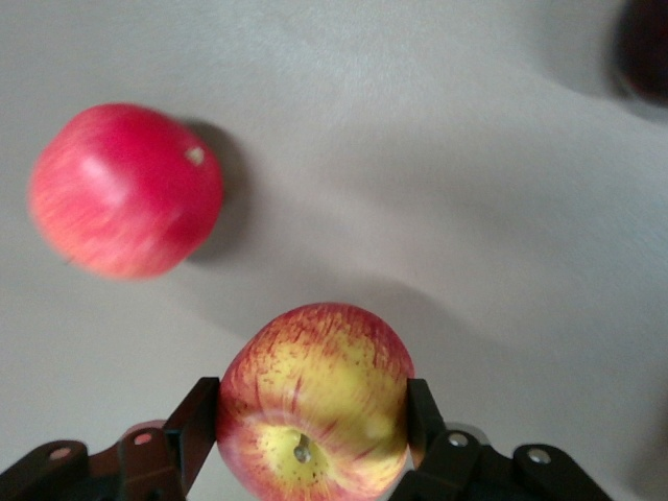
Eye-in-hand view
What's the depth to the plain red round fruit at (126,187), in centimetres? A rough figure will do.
16 cm

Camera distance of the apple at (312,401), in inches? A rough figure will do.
5 in

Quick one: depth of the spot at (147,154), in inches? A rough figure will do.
6 in

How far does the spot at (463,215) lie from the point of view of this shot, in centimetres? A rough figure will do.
20 cm

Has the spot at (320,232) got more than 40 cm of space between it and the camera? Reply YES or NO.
NO

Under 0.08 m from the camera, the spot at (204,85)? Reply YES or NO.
NO

